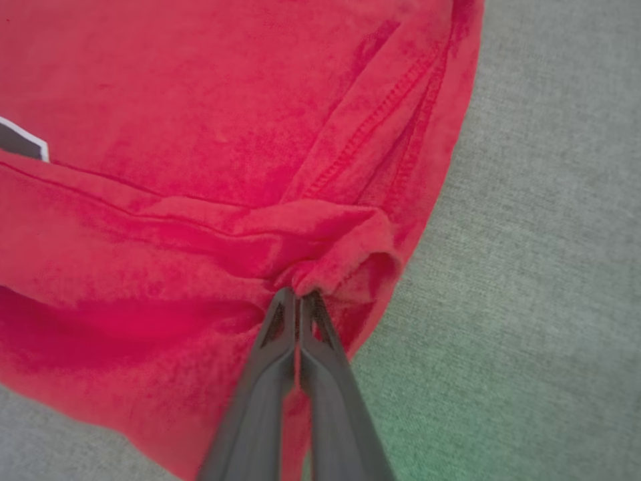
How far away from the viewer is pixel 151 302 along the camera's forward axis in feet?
0.338

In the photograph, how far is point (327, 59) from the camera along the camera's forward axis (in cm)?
13.3

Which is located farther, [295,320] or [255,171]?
[255,171]

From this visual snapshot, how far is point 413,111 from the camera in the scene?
128 millimetres

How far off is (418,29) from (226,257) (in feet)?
0.368

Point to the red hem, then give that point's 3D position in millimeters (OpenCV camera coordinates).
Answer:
(347,260), at (8, 6, 100)

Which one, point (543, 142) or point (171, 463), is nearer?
point (171, 463)

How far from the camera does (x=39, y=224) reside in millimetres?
113

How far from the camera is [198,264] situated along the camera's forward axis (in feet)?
0.354

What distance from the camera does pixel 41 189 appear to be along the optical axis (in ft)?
0.383

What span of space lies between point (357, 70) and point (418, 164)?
4.4cm

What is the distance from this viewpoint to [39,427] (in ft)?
0.336

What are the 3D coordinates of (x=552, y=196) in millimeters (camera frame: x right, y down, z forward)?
(82, -16, 124)

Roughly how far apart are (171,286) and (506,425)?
0.379 feet

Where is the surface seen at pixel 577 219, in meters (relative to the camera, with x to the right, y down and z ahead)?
(0.090, -0.007, 0.121)

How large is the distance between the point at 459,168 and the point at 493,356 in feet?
0.219

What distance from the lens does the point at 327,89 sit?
0.427 ft
